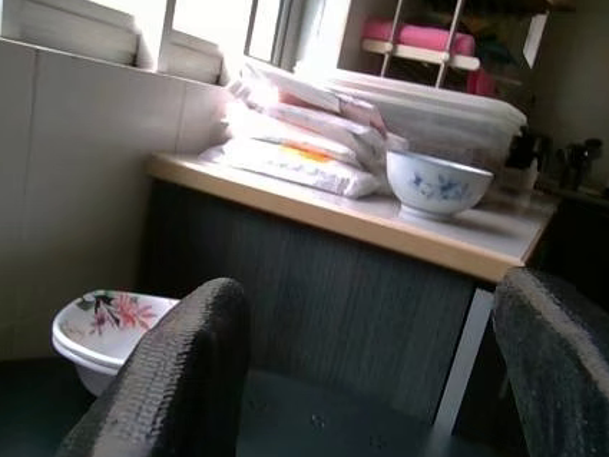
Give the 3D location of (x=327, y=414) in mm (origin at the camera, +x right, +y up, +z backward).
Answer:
(20, -163, -498)

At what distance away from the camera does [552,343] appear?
7.6 cm

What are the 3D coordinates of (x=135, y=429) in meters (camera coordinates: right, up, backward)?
(-0.018, -0.021, -0.060)

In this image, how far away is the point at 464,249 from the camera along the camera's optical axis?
0.503 meters

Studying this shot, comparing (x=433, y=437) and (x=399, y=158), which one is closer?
(x=433, y=437)

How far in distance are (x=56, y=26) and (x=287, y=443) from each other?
464 mm

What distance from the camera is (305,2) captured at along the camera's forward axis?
39.94 inches

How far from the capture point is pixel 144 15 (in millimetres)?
711

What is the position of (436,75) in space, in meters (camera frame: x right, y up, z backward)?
(0.235, 0.271, -1.034)

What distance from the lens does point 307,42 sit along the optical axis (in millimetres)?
1028

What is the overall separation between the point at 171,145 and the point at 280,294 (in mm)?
231

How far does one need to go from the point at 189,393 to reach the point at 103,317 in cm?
45.3

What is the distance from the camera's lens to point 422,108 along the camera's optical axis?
788 mm

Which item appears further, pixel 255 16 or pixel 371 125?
pixel 255 16

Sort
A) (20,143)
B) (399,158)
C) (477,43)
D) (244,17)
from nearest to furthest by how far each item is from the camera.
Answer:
(20,143), (399,158), (244,17), (477,43)

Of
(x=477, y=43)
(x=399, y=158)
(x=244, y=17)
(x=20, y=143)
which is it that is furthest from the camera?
(x=477, y=43)

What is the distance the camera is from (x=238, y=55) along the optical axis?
0.864m

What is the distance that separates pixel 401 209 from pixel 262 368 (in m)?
0.225

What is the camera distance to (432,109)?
784 mm

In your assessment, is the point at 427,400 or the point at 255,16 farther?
the point at 255,16

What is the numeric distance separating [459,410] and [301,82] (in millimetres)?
412

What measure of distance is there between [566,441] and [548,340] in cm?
1.4

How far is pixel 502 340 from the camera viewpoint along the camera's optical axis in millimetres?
97
